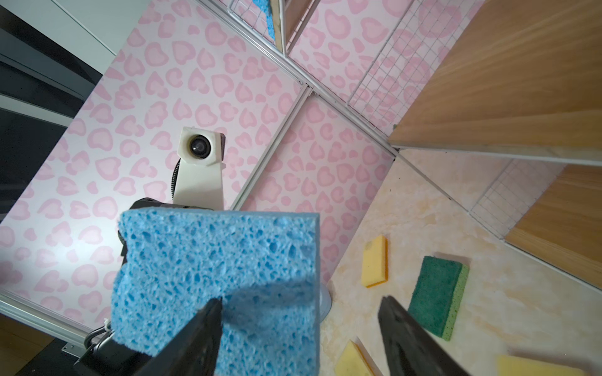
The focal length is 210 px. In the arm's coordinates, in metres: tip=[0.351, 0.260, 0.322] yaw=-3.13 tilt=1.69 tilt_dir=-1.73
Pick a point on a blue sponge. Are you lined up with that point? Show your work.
Blue sponge: at (199, 255)
Going straight down, the gripper lands at: (297, 309)
Error right in the picture ≈ -0.009 m
Error up in the picture ≈ 0.010 m
Picture right, in the arm's axes = (cos(yaw), sin(yaw)) = (cos(-3.13), sin(-3.13)) = (-1.000, -0.012)
Picture up, in the arm's axes = (-sin(yaw), cos(yaw)) = (0.012, -1.000)
Move = error right · picture right + error up · picture up = -0.009 · (-1.000, -0.012) + 0.010 · (0.012, -1.000) = (0.009, -0.010) m
New position = tip + move = (0.351, 0.260) + (0.009, -0.010) = (0.360, 0.250) m
Distance to move = √(0.009² + (-0.010)²) = 0.013 m
Lined up (within 0.02 m)? 0.013 < 0.02, so yes
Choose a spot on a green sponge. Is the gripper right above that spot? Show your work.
Green sponge: at (444, 274)
Going straight down, the gripper lands at: (297, 309)
Error right in the picture ≈ 0.016 m
Error up in the picture ≈ 0.231 m
Picture right, in the arm's axes = (cos(yaw), sin(yaw)) = (cos(-3.13), sin(-3.13)) = (-1.000, -0.012)
Picture up, in the arm's axes = (-sin(yaw), cos(yaw)) = (0.012, -1.000)
Move = error right · picture right + error up · picture up = 0.016 · (-1.000, -0.012) + 0.231 · (0.012, -1.000) = (-0.013, -0.231) m
New position = tip + move = (0.351, 0.260) + (-0.013, -0.231) = (0.338, 0.029) m
Distance to move = √((-0.013)² + (-0.231)²) = 0.231 m
Lined up (within 0.02 m)? 0.231 ≥ 0.02, so no
